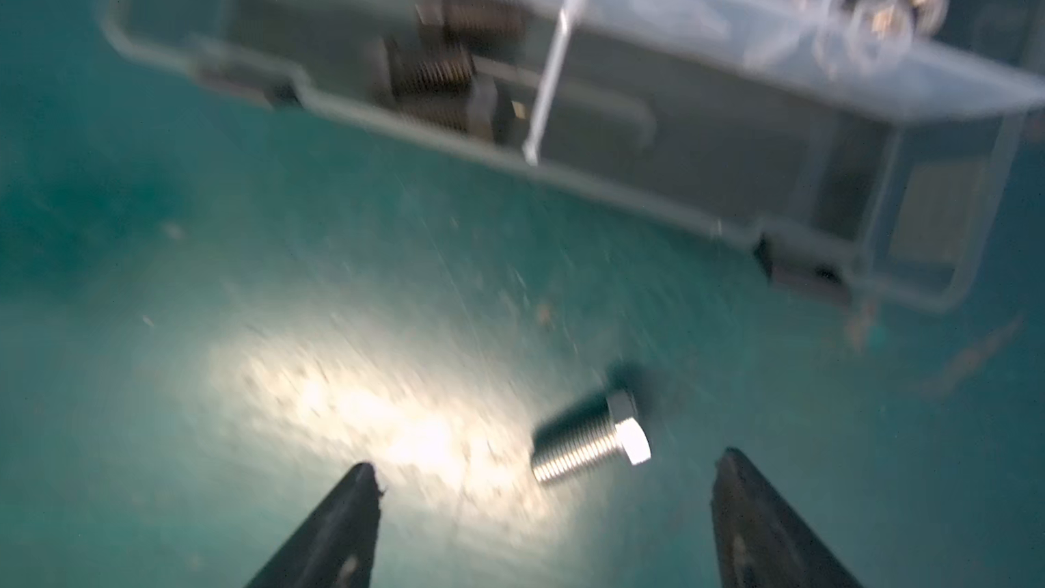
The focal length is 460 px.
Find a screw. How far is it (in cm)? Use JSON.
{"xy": [605, 435], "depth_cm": 18.6}
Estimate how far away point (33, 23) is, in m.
0.197
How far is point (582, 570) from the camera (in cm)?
20.4
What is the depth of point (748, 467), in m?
0.090
